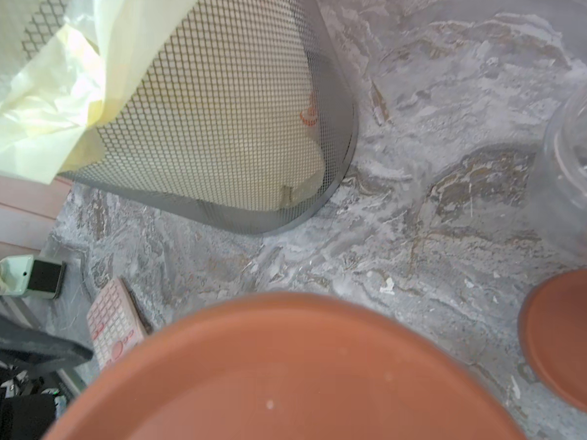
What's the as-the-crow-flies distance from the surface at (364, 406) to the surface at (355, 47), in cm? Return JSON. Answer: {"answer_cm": 37.3}
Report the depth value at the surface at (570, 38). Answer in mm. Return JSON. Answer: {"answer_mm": 271}
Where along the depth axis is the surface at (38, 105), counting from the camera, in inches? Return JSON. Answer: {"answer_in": 4.9}
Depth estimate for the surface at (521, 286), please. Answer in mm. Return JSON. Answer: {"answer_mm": 246}
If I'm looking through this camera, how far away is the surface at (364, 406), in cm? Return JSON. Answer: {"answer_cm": 7.5}
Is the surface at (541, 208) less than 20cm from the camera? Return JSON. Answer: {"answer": false}
